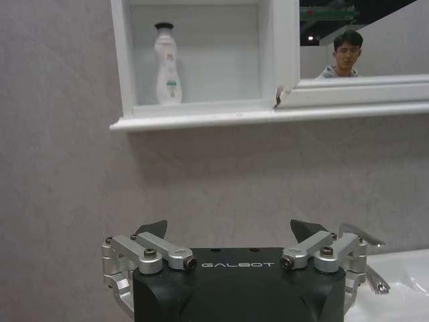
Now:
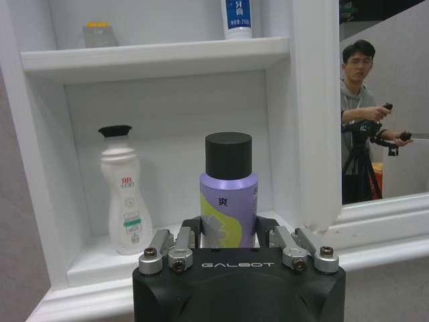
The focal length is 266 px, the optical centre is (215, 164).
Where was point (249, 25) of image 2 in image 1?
out of view
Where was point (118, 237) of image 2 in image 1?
[162, 91]
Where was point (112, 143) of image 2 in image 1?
[162, 32]
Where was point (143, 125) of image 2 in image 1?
[177, 35]
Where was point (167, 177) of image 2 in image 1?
[191, 73]
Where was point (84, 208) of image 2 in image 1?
[137, 85]
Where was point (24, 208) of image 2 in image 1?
[98, 84]
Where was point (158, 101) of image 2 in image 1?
[188, 20]
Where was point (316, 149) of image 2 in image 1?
[285, 38]
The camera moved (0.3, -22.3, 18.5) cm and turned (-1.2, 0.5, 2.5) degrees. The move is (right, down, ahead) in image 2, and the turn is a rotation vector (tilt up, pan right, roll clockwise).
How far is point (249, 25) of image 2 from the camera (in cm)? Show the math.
Same point in image 1: out of view, so can't triangulate
Depth ≈ 31.2 cm
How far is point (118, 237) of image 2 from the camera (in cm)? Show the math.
Same point in image 1: (162, 91)
Lens distortion: small
With the camera's turn undone = (162, 91) rotated by (1.2, -0.5, -2.5) degrees = (156, 87)
Parallax in y = 87 - 237 = -150 px
Pixels from centre = 87 - 164 = -77 px
Depth = (focal length · move down - pixels from centre · move ahead) / parallax = (266 · (-22.3) - (-77) · 18.5) / (-150) = (-5931.8 - (-1424.5)) / (-150) = -4507.3 / (-150) = 30.0 cm
